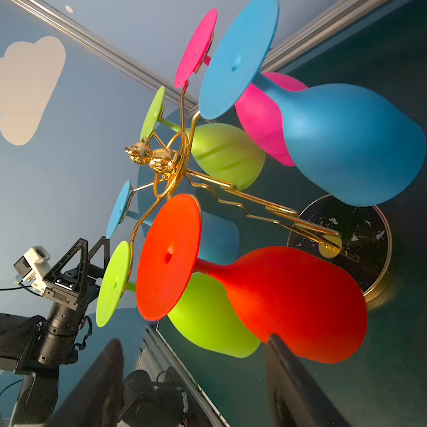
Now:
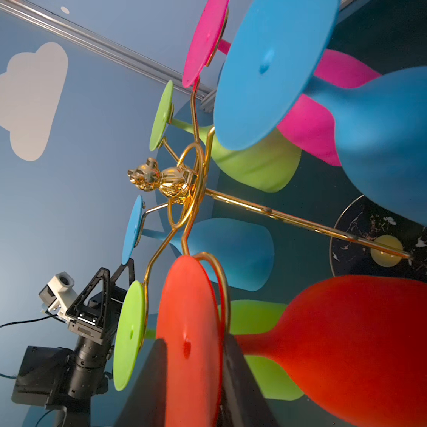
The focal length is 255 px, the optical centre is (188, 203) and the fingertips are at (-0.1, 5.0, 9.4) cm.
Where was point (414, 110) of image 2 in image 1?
[334, 113]
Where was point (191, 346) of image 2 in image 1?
[172, 255]
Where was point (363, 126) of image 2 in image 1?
[301, 119]
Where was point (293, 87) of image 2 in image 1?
[249, 73]
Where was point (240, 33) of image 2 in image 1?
[219, 49]
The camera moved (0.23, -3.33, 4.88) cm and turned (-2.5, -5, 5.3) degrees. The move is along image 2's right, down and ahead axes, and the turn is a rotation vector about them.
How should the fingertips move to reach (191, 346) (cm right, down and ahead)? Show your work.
In image 1: (172, 255)
Lens distortion: small
With the camera's turn undone = (172, 255) rotated by (2.5, 5, -5.3) degrees = (199, 244)
Disparity in y = 244 - 346 = -102 px
Pixels from centre = 244 - 203 = 41 px
Depth = (focal length × move down - pixels from centre × move ahead) / disparity = (255 × (-3.33) - 41 × 4.88) / (-102) = (-849.15 - 200.08) / (-102) = -1049.23 / (-102) = 10.3 cm
Right of the camera ≈ 0.1 cm
Down from the camera ≈ 5.4 cm
From the fingertips = (right, down, depth) - fingertips = (0.1, 5.4, 10.3) - (-0.1, 5.0, 9.4) = (0.2, 0.4, 0.9) cm
Between the fingers? maybe
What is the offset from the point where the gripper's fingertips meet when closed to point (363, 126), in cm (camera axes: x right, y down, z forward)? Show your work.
In image 1: (301, 119)
Lens distortion: small
With the camera's turn undone = (301, 119) rotated by (2.5, 5, -5.3) degrees = (321, 91)
Disparity in x = 321 - 363 = -42 px
Pixels from centre = 321 - 188 = 133 px
Depth = (focal length × move right - pixels from centre × move ahead) / disparity = (255 × 0.23 - 133 × 4.88) / (-42) = (58.65 - 649.04) / (-42) = -590.39 / (-42) = 14.1 cm
Right of the camera ≈ 9.6 cm
Down from the camera ≈ -3.9 cm
From the fingertips = (right, down, depth) - fingertips = (9.6, -3.9, 14.1) - (-0.1, 5.0, 9.4) = (9.7, -8.9, 4.7) cm
Between the fingers? no
